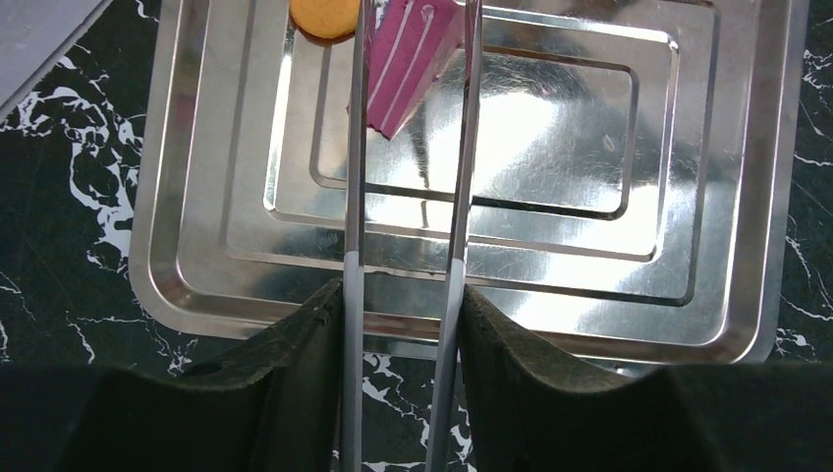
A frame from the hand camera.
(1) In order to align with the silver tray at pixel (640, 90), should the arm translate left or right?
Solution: right
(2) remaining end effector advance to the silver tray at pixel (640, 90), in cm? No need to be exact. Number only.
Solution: 14
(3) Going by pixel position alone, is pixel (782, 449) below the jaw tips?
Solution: Yes.
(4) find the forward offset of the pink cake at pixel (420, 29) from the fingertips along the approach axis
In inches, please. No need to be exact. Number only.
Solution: 6
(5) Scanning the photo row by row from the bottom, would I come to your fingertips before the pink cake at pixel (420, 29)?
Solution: Yes.
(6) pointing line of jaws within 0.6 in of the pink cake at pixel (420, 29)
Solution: No.
